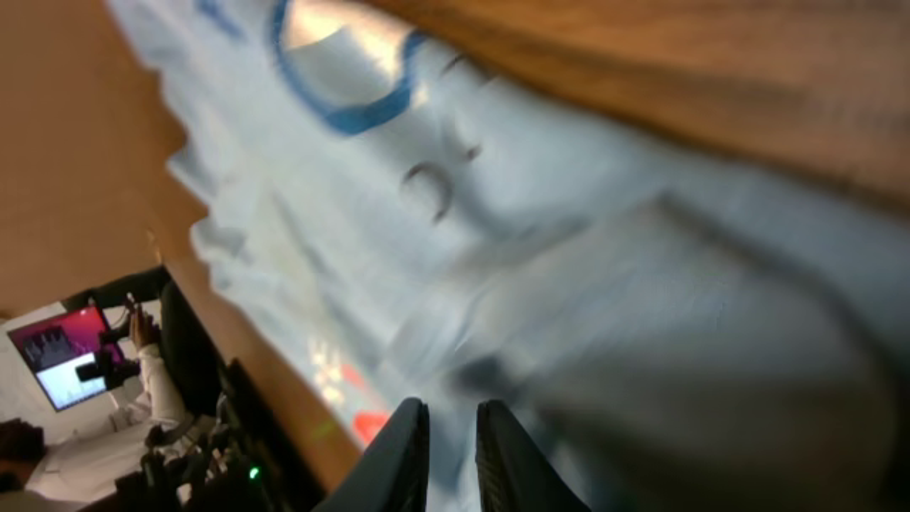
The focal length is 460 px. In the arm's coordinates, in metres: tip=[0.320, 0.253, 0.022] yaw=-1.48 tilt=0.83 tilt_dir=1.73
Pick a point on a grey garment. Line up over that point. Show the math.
Grey garment: pixel (705, 376)
Spot straight below the gripper: (527, 368)
Offset right in the image ≈ 0.035 m
Offset up in the image ≈ 0.017 m
Image right, in the arm's axes = (cos(yaw), sin(yaw)) = (cos(-1.48), sin(-1.48)) = (0.091, -0.996)
Image up, in the arm's axes = (-sin(yaw), cos(yaw)) = (0.996, 0.091)
Move = offset right · image right + offset up · image up = 0.035 · (0.091, -0.996) + 0.017 · (0.996, 0.091) = (0.020, -0.033) m
Goal = tip + move = (0.320, 0.253) + (0.020, -0.033) = (0.340, 0.220) m
Distance to move = √(0.020² + (-0.033)²) = 0.039 m
Lined up before the move (within 0.02 m)? 0.039 ≥ 0.02, so no
